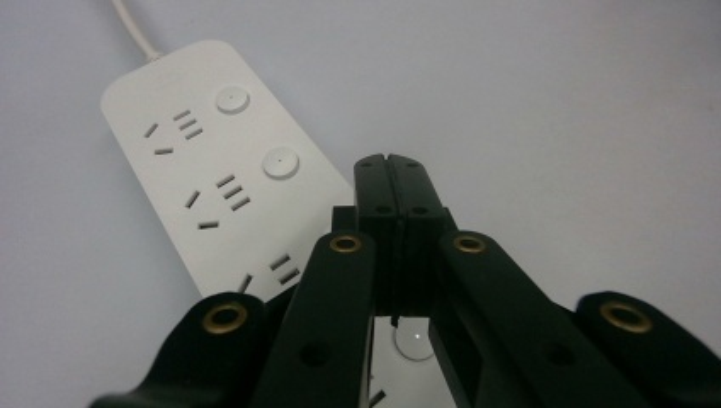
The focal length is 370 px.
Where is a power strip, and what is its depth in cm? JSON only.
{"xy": [244, 186], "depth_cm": 14.5}
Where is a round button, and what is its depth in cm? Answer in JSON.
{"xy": [281, 162], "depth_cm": 14.8}
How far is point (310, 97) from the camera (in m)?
0.206
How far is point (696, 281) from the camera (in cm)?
15.7
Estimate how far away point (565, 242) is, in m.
0.166
